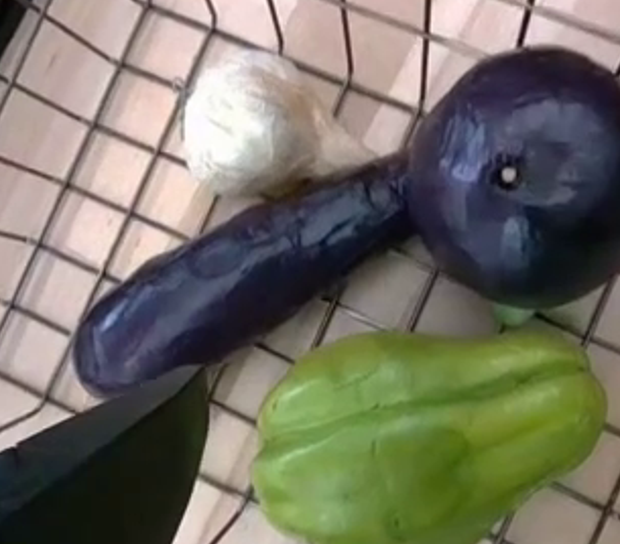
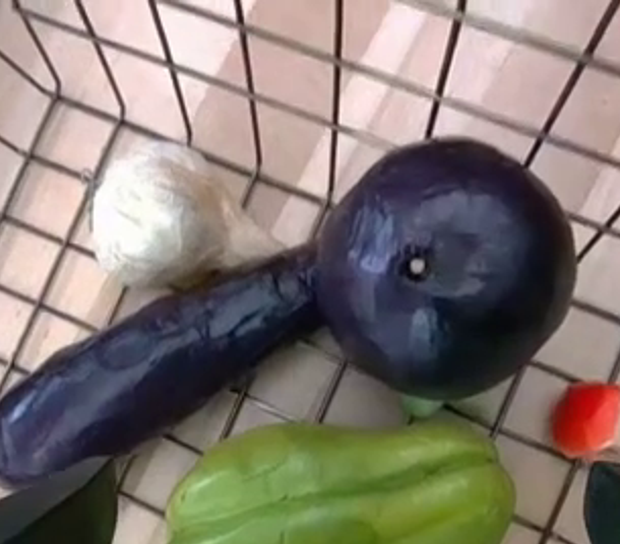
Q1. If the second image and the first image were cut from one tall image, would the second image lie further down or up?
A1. up

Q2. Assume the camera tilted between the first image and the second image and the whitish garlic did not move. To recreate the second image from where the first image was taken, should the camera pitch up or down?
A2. up

